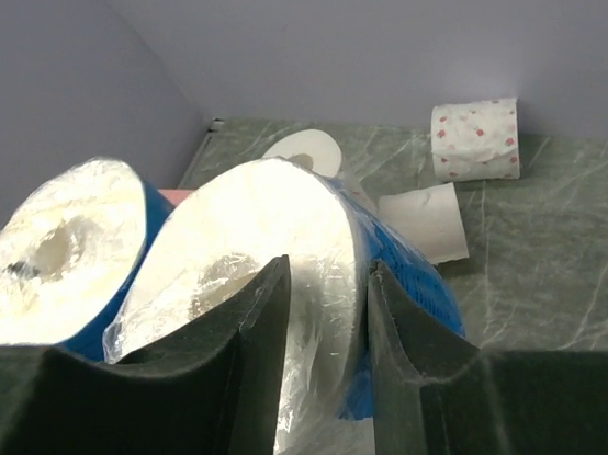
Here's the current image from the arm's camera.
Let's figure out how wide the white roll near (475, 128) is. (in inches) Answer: 4 in
